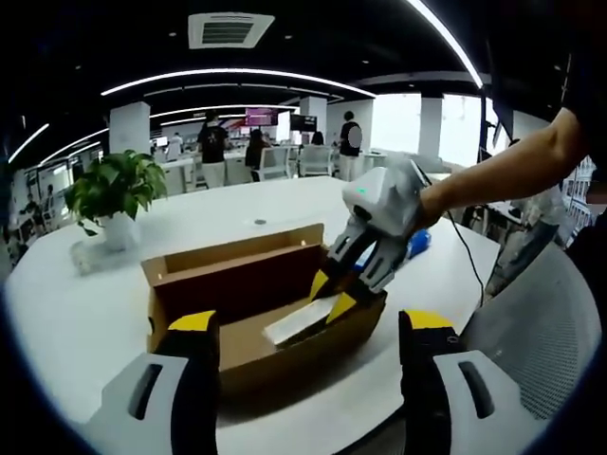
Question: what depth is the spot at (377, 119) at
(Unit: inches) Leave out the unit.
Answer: 204.6

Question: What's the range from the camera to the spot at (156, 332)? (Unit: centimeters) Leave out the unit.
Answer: 15.9

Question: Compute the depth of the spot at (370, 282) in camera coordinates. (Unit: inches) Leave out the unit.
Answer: 8.3

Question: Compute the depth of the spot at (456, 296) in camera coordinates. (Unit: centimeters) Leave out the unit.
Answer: 32.3

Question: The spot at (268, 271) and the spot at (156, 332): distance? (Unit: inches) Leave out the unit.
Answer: 7.6

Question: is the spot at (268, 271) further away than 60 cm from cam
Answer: No.

